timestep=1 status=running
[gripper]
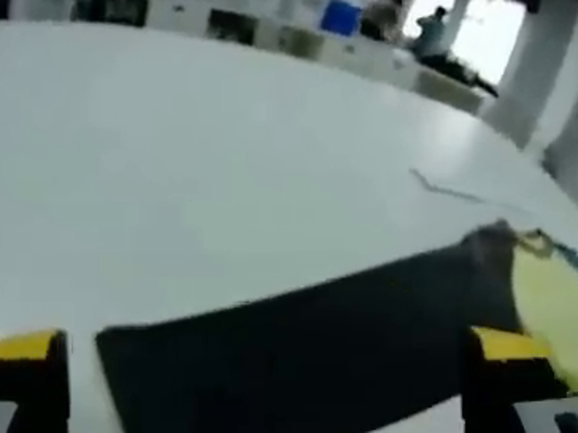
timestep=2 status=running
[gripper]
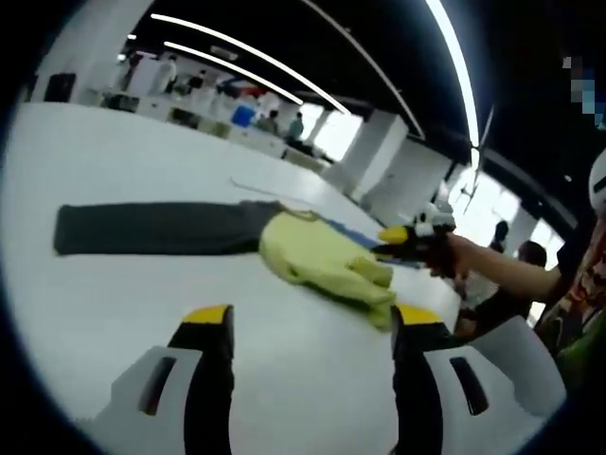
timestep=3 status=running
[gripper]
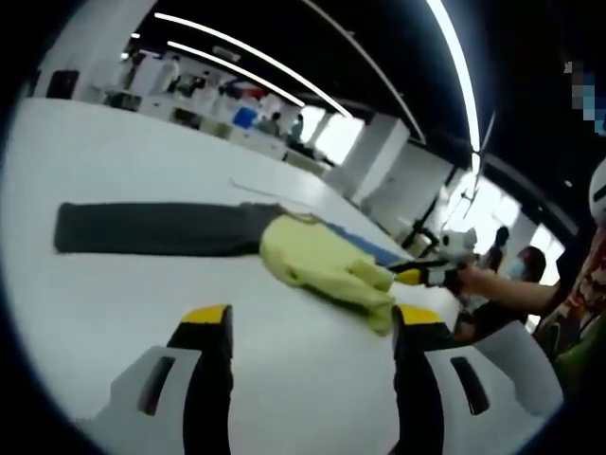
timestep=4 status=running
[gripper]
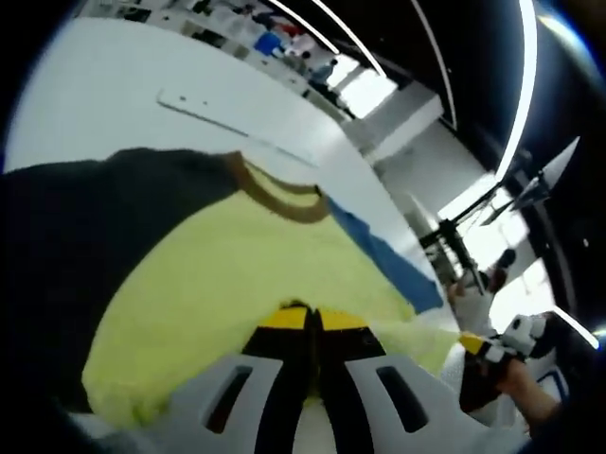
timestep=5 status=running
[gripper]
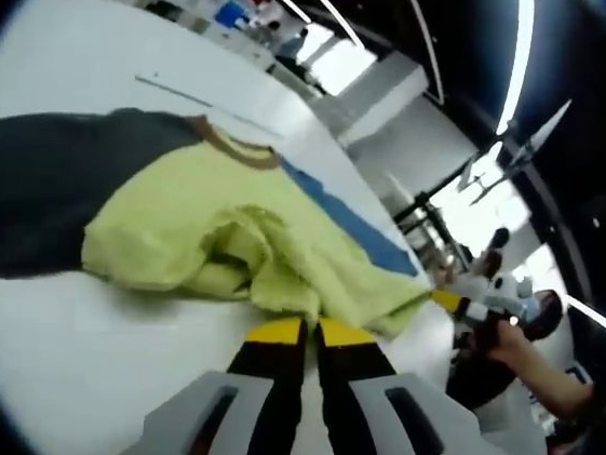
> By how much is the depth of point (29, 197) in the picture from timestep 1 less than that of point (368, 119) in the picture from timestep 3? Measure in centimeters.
452 cm
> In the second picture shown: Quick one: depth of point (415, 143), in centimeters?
441 cm
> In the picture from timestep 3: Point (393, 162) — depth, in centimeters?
443 cm
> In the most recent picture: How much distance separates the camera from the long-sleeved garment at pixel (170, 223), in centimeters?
13 cm
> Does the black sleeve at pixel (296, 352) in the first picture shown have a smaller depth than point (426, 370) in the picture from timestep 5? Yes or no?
Yes
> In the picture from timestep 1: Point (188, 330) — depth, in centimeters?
17 cm
